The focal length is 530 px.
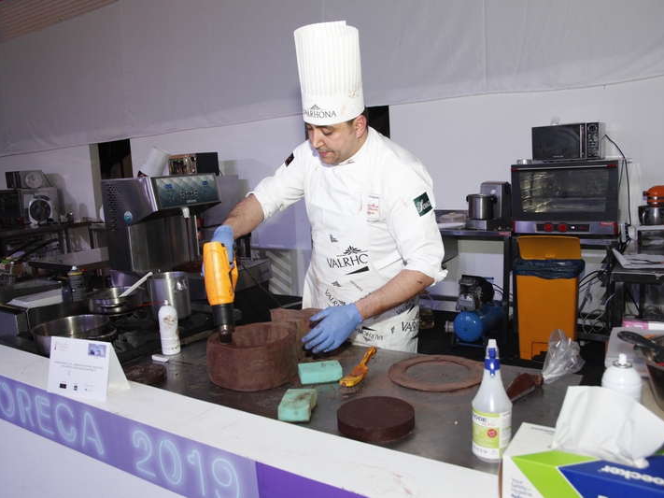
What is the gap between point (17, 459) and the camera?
1727 mm

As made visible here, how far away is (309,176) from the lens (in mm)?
2162

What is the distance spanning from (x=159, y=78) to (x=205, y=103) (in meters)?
0.77

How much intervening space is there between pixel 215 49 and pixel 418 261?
15.2 ft

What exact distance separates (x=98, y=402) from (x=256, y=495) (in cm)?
57

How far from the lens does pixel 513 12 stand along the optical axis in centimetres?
396

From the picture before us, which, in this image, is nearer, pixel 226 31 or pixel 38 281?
pixel 38 281

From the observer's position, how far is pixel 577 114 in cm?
394

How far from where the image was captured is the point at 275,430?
47.8 inches

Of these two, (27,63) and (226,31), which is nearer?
(226,31)

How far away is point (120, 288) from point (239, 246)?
9.83 feet

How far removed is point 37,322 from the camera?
201 centimetres

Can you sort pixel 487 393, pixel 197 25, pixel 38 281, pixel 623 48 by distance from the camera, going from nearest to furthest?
pixel 487 393 < pixel 38 281 < pixel 623 48 < pixel 197 25

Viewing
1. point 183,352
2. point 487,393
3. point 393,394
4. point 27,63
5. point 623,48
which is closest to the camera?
point 487,393

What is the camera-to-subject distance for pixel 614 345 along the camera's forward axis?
1263 millimetres

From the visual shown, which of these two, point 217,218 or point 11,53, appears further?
point 11,53

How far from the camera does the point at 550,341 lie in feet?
4.90

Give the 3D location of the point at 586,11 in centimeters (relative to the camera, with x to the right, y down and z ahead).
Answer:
(179, -168, 371)

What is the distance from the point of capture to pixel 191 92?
584 cm

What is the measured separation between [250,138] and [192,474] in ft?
15.4

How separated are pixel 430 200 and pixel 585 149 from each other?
2.22 meters

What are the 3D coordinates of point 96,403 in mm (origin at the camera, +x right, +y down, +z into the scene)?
(-629, 412, 1428)

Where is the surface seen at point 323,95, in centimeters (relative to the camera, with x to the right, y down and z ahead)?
(-3, -53, 184)
